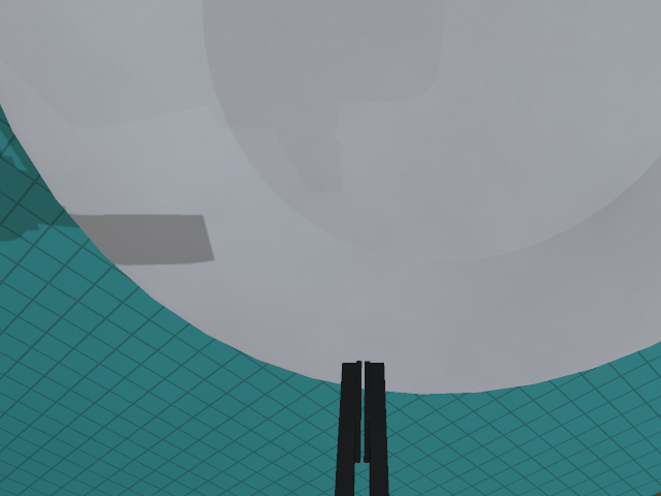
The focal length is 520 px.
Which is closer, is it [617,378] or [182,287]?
[182,287]

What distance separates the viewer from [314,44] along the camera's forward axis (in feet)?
0.470

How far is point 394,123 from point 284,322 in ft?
0.263

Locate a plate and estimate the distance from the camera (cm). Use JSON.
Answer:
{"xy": [417, 168], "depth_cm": 16.2}

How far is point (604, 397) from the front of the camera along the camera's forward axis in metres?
0.224

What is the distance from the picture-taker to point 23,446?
26.1cm

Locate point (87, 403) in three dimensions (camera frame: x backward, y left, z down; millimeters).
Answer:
(-240, 109, 70)

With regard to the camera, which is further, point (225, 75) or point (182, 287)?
point (182, 287)

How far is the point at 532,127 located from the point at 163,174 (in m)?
0.112

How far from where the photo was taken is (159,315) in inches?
8.20

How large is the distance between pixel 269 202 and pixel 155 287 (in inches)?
1.87

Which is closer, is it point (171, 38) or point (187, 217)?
point (171, 38)

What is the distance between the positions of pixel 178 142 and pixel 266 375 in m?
0.111

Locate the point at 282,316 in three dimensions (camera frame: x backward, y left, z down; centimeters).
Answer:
(-18.7, 1.7, 2.4)

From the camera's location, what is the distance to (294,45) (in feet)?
0.471

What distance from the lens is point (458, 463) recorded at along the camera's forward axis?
256 mm

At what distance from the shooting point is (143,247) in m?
0.169

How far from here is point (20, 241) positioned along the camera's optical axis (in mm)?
191
